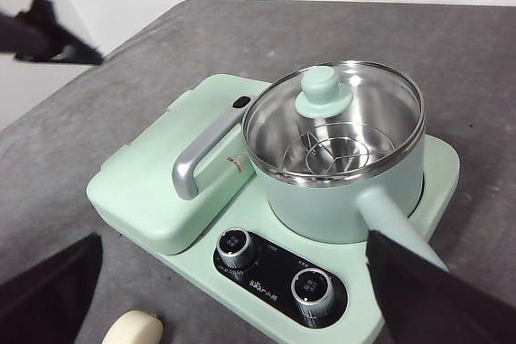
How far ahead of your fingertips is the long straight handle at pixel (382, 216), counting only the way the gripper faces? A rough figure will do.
That'd be 16 cm.
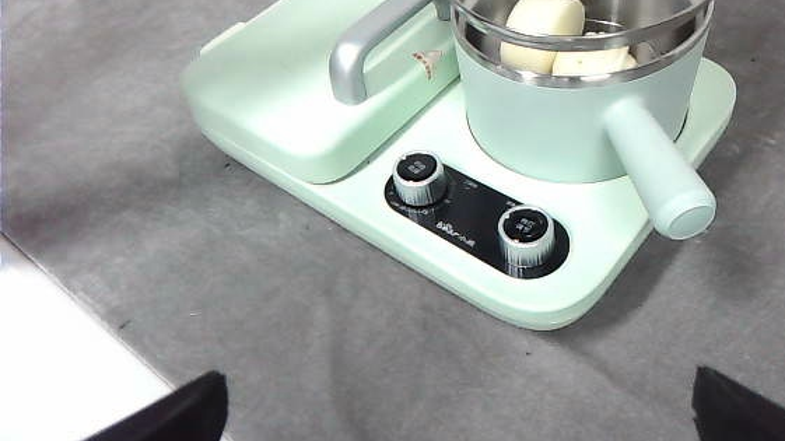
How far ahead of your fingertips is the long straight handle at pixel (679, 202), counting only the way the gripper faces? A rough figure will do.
That'd be 19 cm.
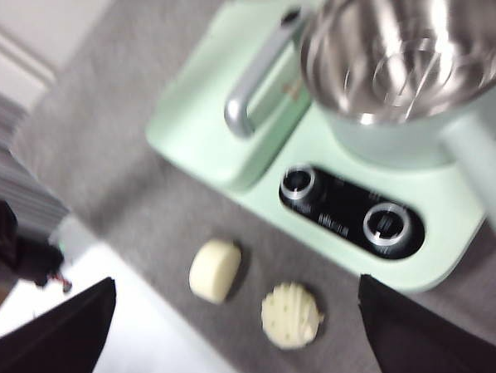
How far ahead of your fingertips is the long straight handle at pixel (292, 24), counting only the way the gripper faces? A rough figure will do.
That'd be 27 cm.
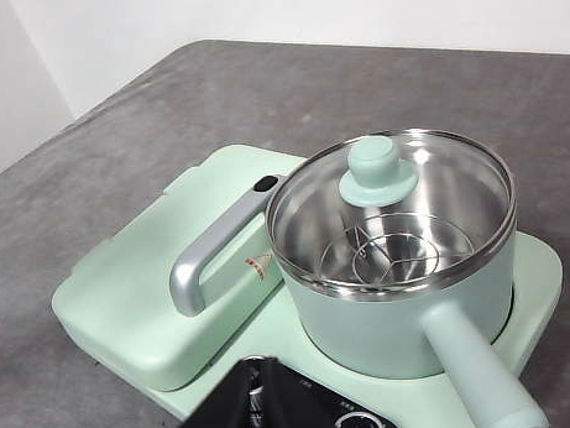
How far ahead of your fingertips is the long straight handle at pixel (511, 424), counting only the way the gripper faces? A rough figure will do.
That'd be 11 cm.
